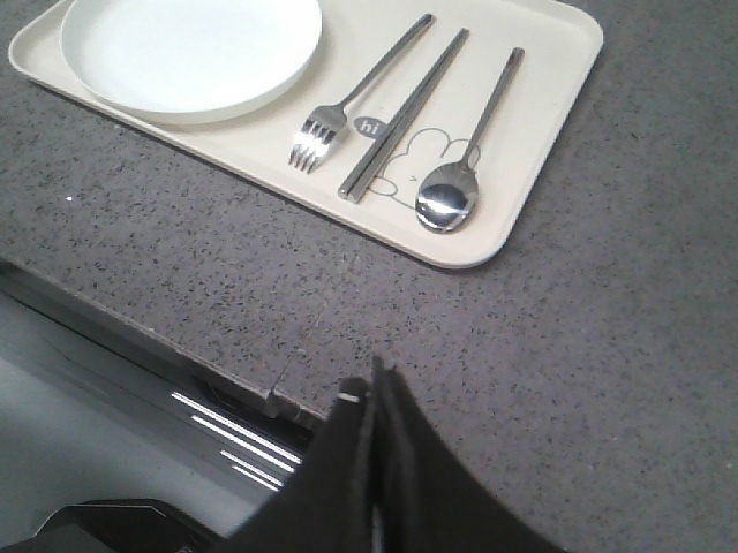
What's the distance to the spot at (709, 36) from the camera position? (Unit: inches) ~18.0 in.
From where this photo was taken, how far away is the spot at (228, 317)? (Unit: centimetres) ~31.6 cm.
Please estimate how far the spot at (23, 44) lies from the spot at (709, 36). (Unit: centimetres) ~52.5 cm.
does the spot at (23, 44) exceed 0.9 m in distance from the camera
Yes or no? No.
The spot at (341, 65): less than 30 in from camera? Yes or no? Yes.
